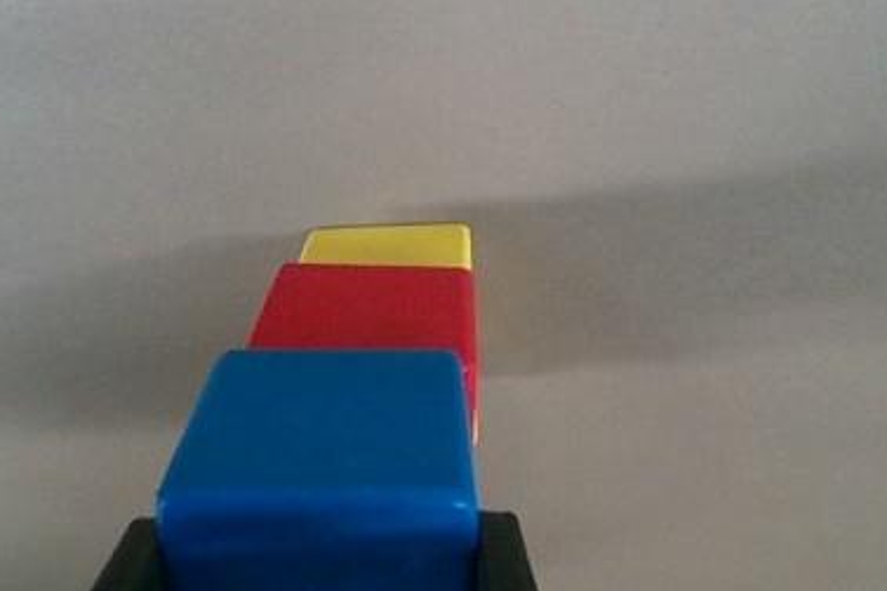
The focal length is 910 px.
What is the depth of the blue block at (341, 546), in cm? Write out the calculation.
True size ≈ 4.8 cm
Endpoints: (161, 546), (476, 546)
Apparent size = 476 − 161 = 315 px
Depth = focal length × true size / apparent size = 910 × 4.8 / 315 = 13.9 cm
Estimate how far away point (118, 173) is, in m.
0.28
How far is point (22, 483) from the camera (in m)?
0.33
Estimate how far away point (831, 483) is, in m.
0.30
